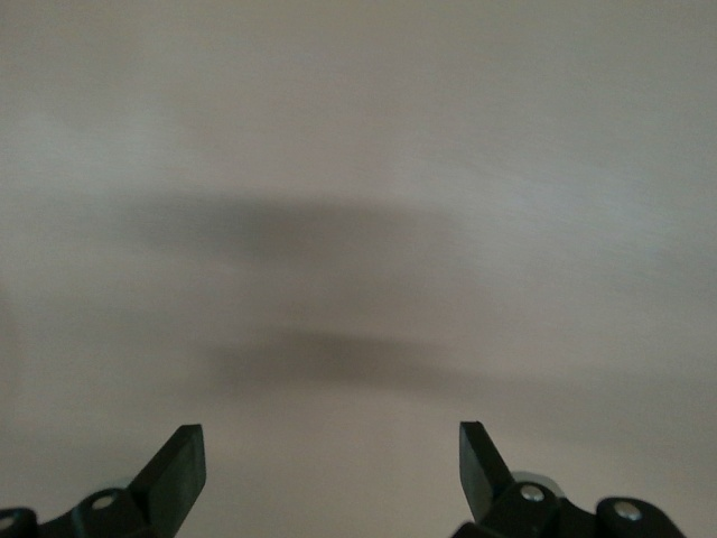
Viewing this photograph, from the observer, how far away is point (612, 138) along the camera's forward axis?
0.761ft

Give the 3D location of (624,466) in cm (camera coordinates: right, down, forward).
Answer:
(15.2, 11.3, 24.8)

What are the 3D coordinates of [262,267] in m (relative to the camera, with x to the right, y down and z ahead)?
(-0.060, -0.002, 0.263)

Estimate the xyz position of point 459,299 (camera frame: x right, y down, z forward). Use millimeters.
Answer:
(57, 17, 250)

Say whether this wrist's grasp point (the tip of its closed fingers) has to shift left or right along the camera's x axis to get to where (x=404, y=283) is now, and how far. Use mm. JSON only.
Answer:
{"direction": "right", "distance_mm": 36}

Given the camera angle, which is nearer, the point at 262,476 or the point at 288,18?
the point at 288,18

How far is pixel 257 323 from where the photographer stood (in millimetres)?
267

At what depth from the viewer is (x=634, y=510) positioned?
0.093 m

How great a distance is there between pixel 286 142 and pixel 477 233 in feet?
0.404

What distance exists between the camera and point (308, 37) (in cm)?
24.7

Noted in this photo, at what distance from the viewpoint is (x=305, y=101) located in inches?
9.87

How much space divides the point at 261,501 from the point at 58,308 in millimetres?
183

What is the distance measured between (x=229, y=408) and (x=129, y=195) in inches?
5.83

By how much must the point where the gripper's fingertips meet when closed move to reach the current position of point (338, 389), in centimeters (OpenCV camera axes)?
(-0.3, 1.3, 10.0)

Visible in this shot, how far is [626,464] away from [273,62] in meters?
0.310

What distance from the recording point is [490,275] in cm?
24.7

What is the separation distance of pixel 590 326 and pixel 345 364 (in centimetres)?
14.3

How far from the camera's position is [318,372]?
0.265m

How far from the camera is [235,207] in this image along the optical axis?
262 millimetres

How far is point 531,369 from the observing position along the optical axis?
0.249 meters

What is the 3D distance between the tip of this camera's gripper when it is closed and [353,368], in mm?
98

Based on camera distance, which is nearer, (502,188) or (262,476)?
(502,188)

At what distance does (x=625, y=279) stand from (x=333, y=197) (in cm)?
17.0

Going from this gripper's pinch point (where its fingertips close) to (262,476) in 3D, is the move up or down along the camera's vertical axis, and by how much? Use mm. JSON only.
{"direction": "down", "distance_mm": 72}
